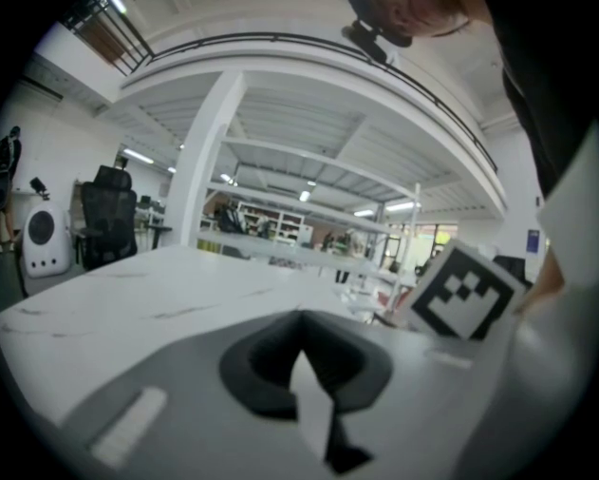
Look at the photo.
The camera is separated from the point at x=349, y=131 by 176.2 centimetres.
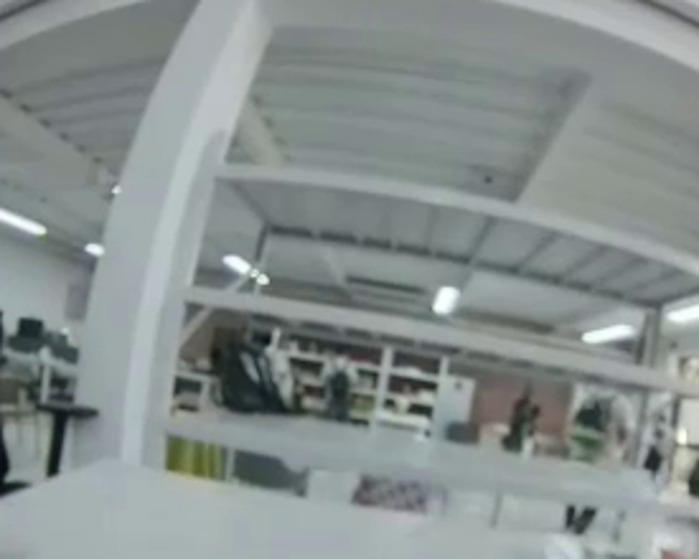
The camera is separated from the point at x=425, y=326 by 107.5 centimetres.
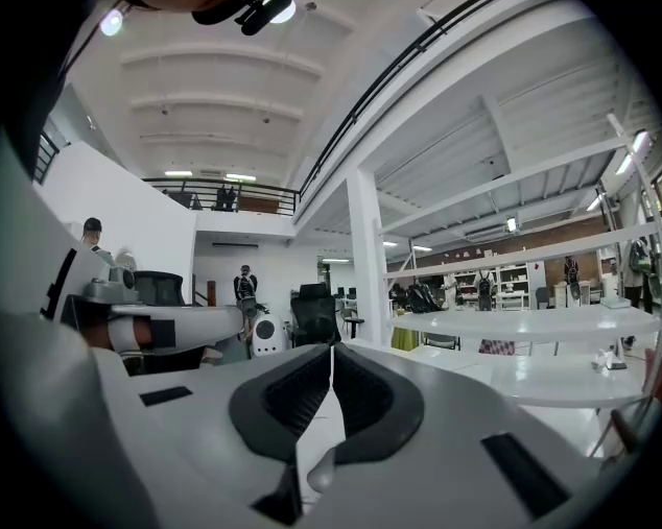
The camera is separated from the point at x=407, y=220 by 114.8 centimetres.
